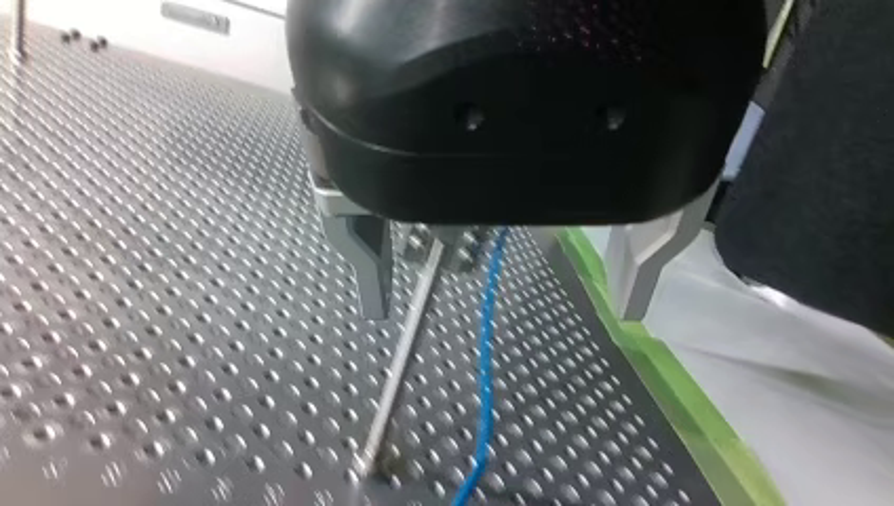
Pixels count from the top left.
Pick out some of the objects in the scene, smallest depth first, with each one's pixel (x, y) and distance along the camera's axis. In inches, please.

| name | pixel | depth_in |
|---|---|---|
| green tape | [732, 471] | 14.9 |
| black padded object | [808, 216] | 31.3 |

